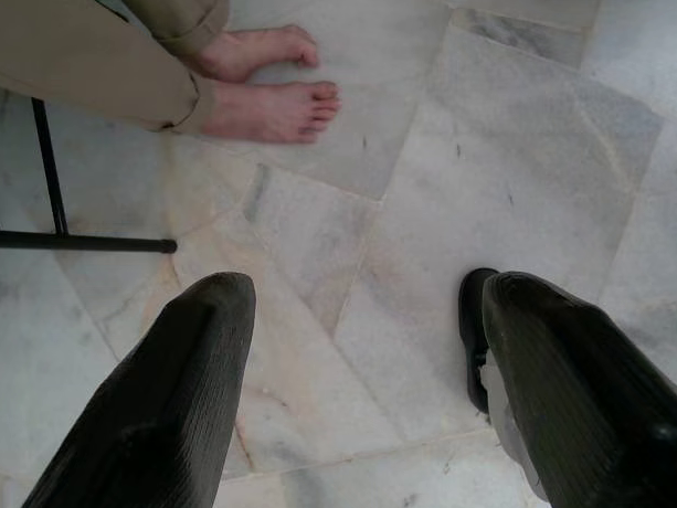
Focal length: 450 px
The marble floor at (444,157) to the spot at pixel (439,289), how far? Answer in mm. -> 192 millimetres
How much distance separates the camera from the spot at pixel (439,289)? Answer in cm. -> 64.2 centimetres
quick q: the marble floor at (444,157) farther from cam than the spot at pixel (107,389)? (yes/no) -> Yes
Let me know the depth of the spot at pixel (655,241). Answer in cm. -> 59.3 centimetres
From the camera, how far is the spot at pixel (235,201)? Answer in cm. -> 71.3 centimetres
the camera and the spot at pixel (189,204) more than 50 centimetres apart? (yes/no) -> Yes
